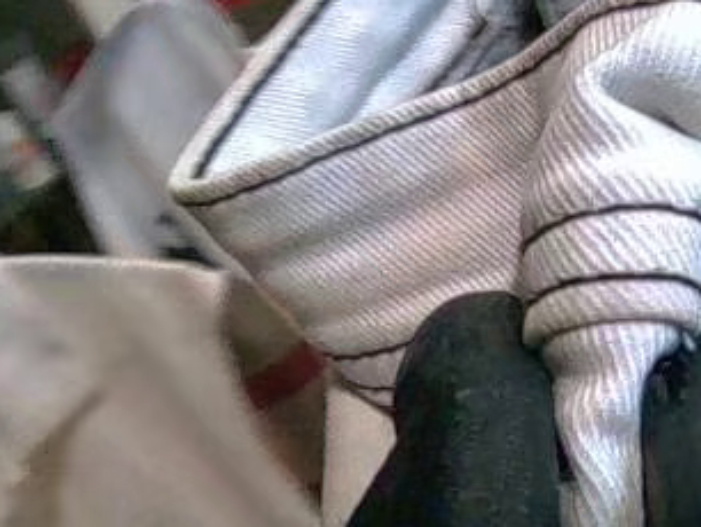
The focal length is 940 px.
What's the depth of pixel (214,344) in this frame? Reply in plain English.
Pixel (214,344) sits 44.9 cm from the camera.
Tell me how far into the scene pixel (532,296) sits, measured from the camera. Reply in plain English.
Along the camera's viewing axis, pixel (532,296) is 7.6 cm out.
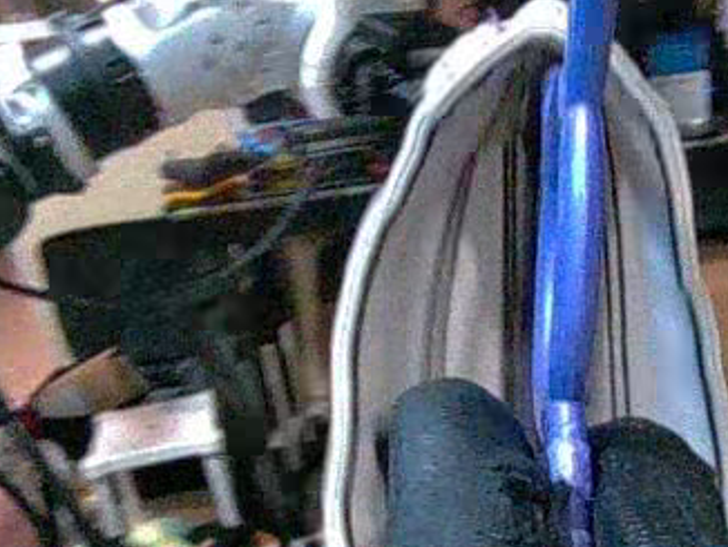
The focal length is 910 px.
What's the depth of pixel (329,25) in this frame? Reply in plain English.
Pixel (329,25) sits 43.7 cm from the camera.
Tell me how far into the scene pixel (45,36) sits, measured from the camera. Reply in plain English.
Along the camera's viewing axis, pixel (45,36) is 43.6 cm out.
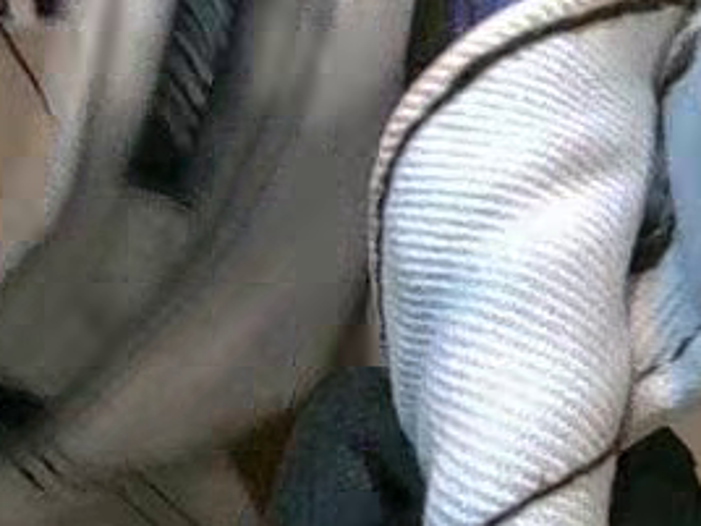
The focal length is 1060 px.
What's the depth of pixel (595,48) in this frame? Reply in plain English.
Pixel (595,48) sits 6.9 cm from the camera.
Tell me how far into the scene pixel (459,451) sits, measured from the camera. Reply in plain English.
Along the camera's viewing axis, pixel (459,451) is 6.4 cm out.
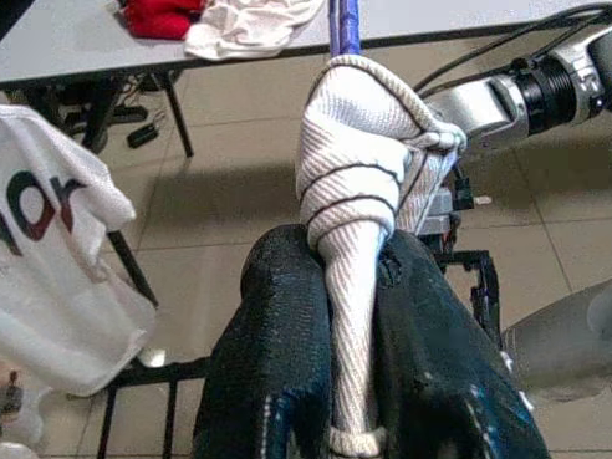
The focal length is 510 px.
What's the depth of pixel (391,110) in this frame? Reply in plain English.
Pixel (391,110) sits 9.2 cm from the camera.
Tell me how far into the scene pixel (39,32) sits, measured from the camera. Reply in plain English.
Along the camera's viewing axis, pixel (39,32) is 81.1 cm out.
